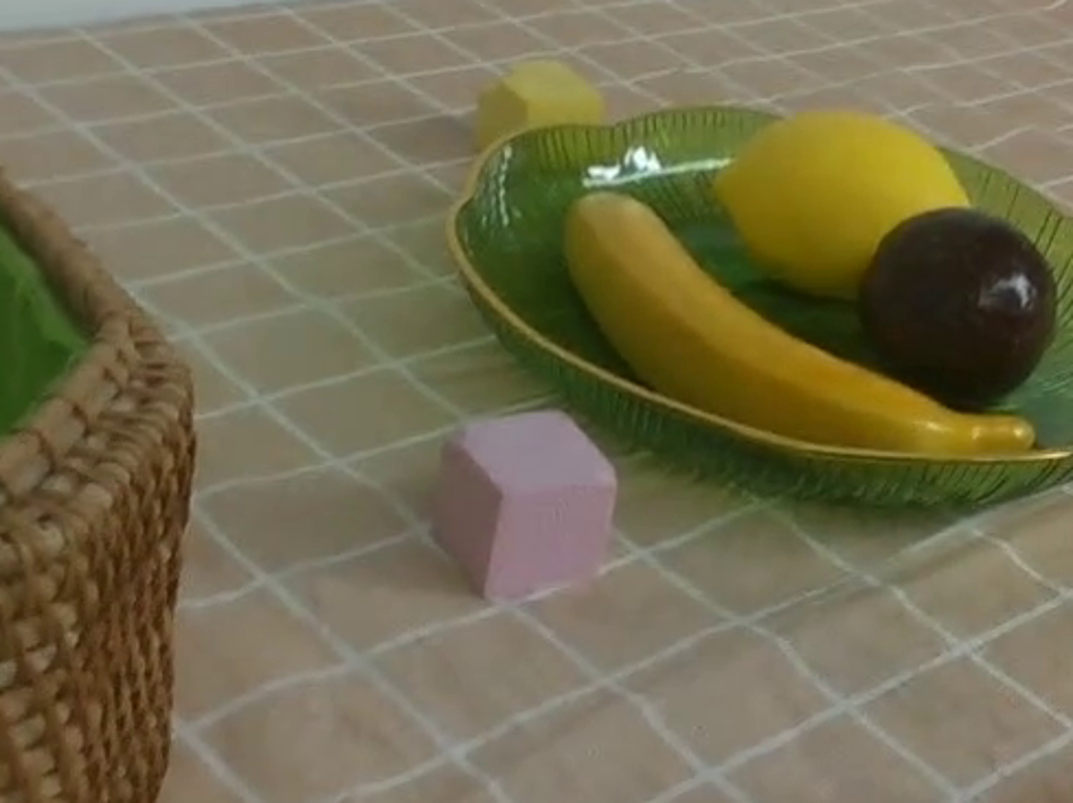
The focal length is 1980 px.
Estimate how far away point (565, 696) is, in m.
0.498
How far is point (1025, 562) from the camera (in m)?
0.591
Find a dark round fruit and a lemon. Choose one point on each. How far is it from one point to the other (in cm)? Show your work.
Dark round fruit: pixel (957, 299), depth ≈ 60.7 cm
Lemon: pixel (830, 178), depth ≈ 66.6 cm
Offset across the image ≈ 5.4 cm
Depth offset = 66.6 − 60.7 = 5.9 cm
Total distance = √(offset across the image² + depth offset²) = √(5.4² + 5.9²) = 8.0 cm
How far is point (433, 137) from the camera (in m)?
0.818
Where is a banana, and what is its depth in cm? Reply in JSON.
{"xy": [694, 336], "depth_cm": 60.6}
